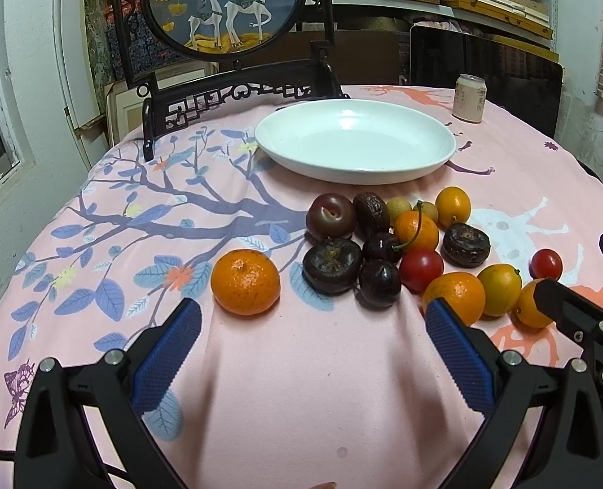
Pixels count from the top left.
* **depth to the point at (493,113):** 18.5 inches.
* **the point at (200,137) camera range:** 16.0 inches.
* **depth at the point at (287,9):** 14.8 inches.
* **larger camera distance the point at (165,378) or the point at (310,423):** The point at (310,423).
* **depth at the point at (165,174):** 13.2 inches.
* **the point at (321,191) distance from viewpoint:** 10.8 inches.
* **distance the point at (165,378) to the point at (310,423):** 3.4 inches.
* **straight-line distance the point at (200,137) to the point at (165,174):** 4.3 inches.
